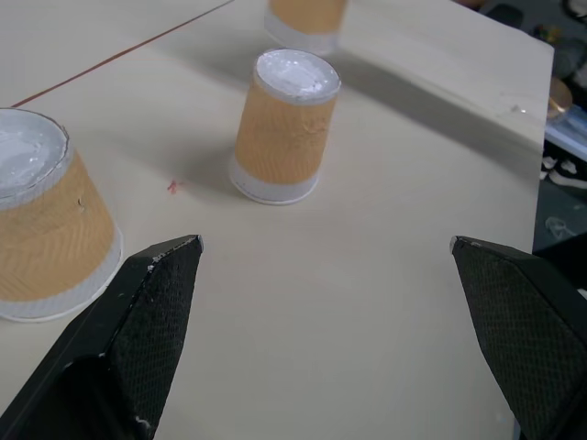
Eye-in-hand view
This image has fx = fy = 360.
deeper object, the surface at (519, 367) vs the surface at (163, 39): the surface at (163, 39)
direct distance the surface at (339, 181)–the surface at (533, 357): 0.23m
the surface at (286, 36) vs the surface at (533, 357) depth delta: 0.30m
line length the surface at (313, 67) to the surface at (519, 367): 0.20m
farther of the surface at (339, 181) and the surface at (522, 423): the surface at (339, 181)
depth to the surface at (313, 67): 0.22m
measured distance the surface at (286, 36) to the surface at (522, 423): 0.38m
